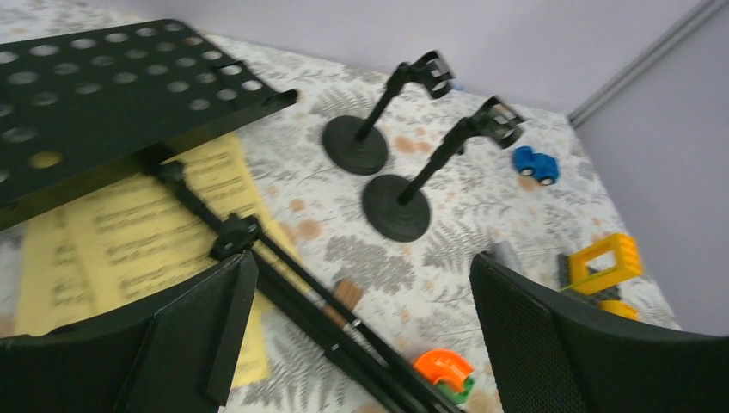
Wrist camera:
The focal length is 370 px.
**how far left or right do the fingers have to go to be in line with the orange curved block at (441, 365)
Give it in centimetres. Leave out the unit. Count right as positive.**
8.9

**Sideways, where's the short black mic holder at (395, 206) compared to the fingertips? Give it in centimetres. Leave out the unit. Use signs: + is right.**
4.5

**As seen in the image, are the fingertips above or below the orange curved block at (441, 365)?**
above

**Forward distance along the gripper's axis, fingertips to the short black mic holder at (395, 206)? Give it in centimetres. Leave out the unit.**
26.8

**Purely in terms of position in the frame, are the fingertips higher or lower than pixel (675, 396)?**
higher

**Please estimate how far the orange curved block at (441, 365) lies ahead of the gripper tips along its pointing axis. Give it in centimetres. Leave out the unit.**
5.5

